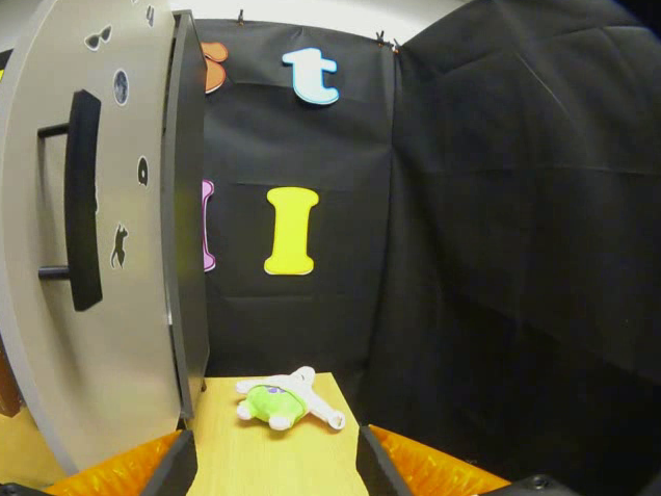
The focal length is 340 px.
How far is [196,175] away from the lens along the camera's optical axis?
0.66 metres

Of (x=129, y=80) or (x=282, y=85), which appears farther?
(x=282, y=85)

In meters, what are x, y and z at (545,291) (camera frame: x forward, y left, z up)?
(0.602, -0.464, -0.086)

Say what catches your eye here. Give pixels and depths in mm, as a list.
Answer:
- swung-out door (93, 246): 156 mm

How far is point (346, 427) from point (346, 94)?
1142mm

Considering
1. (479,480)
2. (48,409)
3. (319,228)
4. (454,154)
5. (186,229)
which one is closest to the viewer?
(479,480)

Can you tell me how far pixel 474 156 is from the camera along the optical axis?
2.623ft

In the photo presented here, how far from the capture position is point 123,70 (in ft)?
0.81

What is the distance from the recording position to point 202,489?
41.9 centimetres

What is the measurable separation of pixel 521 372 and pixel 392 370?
0.54 meters

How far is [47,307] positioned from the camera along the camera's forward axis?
0.14 metres

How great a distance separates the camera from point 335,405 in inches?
29.66

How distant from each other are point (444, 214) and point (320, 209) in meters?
0.39

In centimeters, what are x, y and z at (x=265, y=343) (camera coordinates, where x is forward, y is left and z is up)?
(103.9, 20.9, -35.6)

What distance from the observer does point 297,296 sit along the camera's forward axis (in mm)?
1069

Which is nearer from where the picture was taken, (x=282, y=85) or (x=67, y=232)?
(x=67, y=232)

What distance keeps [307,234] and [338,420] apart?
0.64m

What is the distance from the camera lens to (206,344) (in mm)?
750
